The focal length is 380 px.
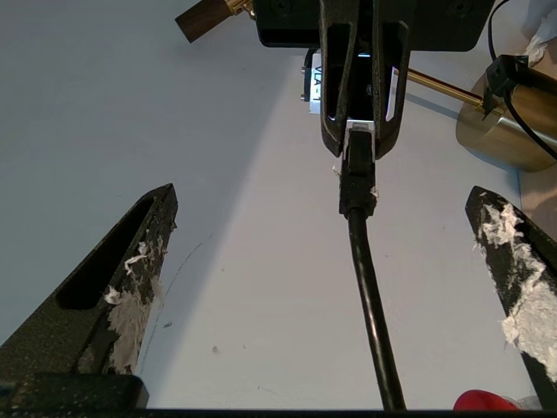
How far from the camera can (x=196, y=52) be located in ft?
1.588

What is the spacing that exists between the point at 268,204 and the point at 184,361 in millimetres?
173

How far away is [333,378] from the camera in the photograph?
13.01 inches

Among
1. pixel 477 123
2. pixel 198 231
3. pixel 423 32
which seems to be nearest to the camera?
pixel 423 32

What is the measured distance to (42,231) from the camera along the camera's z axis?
34.5cm

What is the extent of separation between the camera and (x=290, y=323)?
1.134 ft

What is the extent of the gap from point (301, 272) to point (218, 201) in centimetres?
11.2

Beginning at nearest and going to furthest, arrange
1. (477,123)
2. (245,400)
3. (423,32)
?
1. (423,32)
2. (245,400)
3. (477,123)

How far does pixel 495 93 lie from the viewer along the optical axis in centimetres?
41.9

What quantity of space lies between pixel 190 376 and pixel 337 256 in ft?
0.591

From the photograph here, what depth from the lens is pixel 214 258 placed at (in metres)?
0.361

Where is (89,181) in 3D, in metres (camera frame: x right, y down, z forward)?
(-0.186, -0.027, 0.376)

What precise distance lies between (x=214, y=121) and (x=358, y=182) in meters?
0.348

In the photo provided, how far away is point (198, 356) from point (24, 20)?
0.444m

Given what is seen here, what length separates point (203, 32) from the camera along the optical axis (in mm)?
472

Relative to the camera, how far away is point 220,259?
36.1 centimetres

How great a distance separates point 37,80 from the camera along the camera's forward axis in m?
0.420

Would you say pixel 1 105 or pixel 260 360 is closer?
pixel 260 360

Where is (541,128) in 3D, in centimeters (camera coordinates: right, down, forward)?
(30.1, -9.2, 41.9)

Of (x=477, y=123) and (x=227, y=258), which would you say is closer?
(x=227, y=258)

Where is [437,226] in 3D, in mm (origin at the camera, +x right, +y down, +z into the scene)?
(187, 20, 434)

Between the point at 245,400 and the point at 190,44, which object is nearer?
the point at 245,400

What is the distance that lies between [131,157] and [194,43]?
7.51 inches
